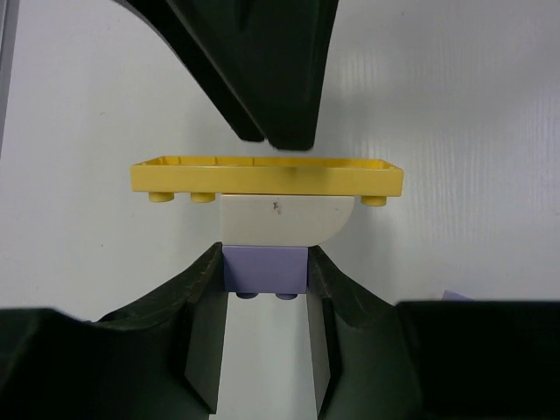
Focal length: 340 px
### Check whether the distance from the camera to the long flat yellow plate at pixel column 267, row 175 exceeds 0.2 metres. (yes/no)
No

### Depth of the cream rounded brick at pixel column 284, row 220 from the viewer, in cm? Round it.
That's 13 centimetres.

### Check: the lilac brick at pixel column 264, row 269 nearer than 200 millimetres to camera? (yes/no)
Yes

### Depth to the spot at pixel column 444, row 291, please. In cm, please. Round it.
Its depth is about 27 centimetres.

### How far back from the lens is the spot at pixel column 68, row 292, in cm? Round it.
Estimated at 36 centimetres.

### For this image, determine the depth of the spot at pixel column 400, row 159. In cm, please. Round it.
It's about 29 centimetres away.

